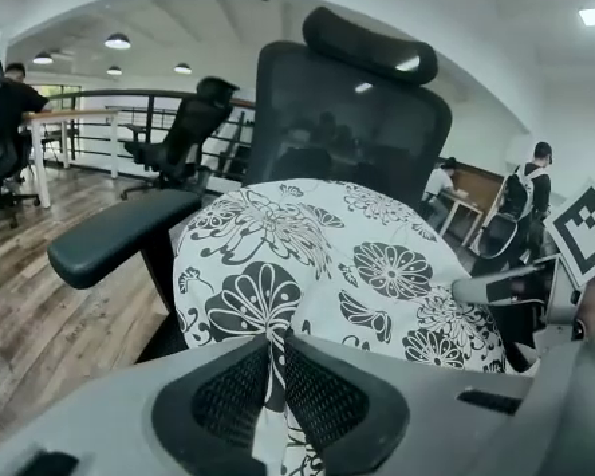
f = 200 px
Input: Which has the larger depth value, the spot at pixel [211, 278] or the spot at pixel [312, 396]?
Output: the spot at pixel [211, 278]
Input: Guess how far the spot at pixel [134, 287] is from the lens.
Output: 79.0 centimetres or so.
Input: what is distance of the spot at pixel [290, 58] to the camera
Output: Roughly 38.7 centimetres.
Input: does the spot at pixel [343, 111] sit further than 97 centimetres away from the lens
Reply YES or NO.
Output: NO
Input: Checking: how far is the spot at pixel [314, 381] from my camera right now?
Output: It's 7.6 centimetres away.
